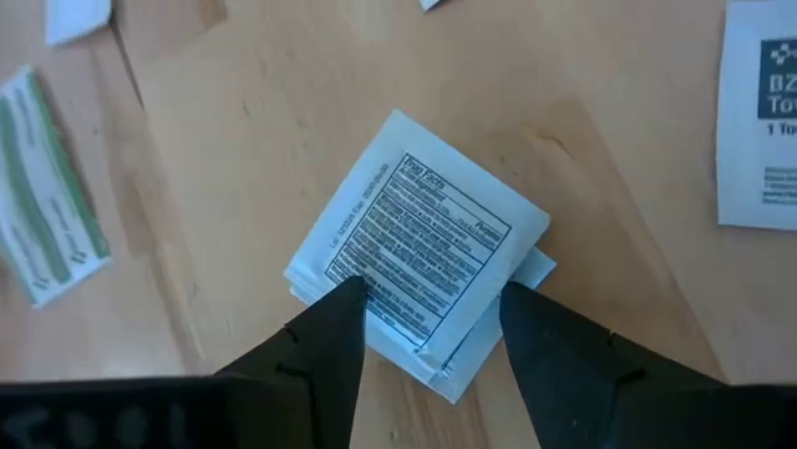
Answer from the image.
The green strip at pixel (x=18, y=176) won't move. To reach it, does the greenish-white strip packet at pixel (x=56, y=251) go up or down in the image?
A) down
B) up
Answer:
B)
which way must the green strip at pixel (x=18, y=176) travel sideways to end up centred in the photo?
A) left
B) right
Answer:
B)
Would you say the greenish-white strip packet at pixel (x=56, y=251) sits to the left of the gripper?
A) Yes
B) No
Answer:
A)
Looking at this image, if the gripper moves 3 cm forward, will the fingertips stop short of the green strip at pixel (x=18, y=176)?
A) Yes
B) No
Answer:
A)
